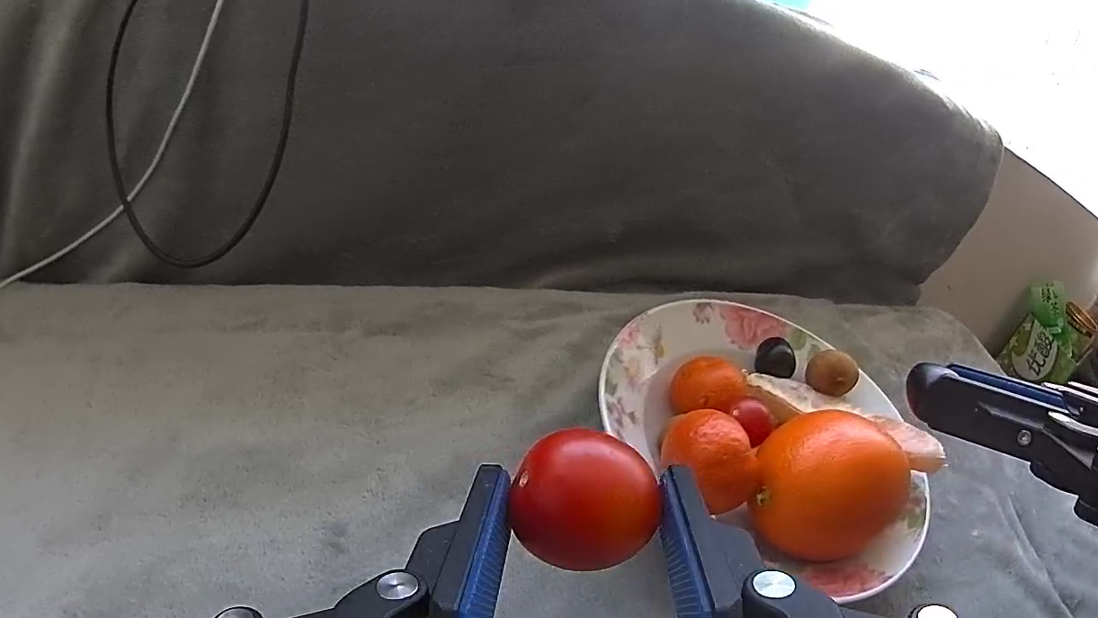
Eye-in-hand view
Planning a pinch grasp: is the round glossy red tomato narrower than the 1 centimetre finger gap? Return a boolean.
false
Kindly provide the distance between the grey plush sofa seat seen at (147, 461) and the round glossy red tomato seen at (585, 501).
roughly 18.9 centimetres
Which one is more distant from the lens: the grey plush sofa seat or the round glossy red tomato?
the grey plush sofa seat
